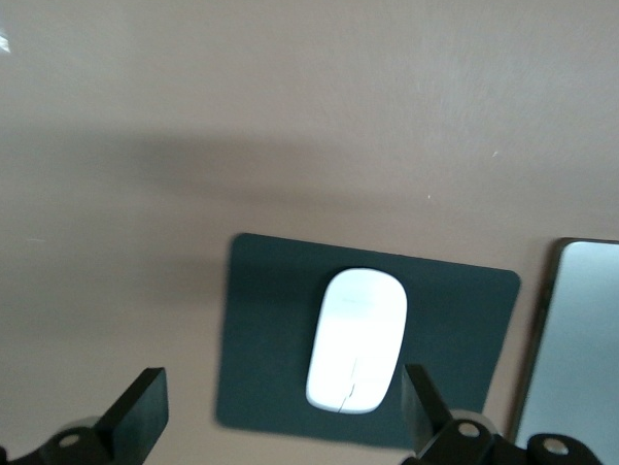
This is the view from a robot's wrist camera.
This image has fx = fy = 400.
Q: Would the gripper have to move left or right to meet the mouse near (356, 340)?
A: right
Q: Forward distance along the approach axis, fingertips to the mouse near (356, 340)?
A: 10.6 centimetres
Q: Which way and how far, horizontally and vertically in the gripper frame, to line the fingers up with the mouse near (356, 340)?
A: right: 4.1 centimetres, then down: 2.8 centimetres
